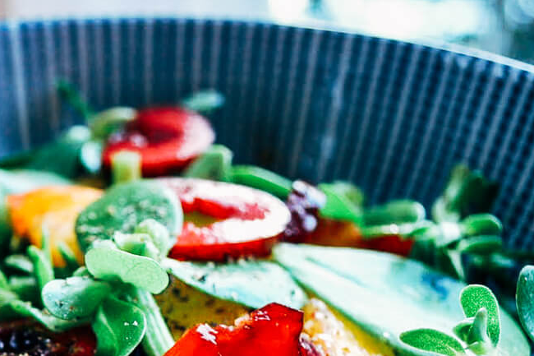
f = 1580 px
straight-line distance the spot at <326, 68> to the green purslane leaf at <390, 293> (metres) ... 0.07
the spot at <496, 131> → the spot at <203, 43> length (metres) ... 0.06
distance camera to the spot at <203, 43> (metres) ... 0.29
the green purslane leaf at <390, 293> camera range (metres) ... 0.23
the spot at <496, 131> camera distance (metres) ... 0.26
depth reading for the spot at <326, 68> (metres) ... 0.28
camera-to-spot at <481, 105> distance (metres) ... 0.26
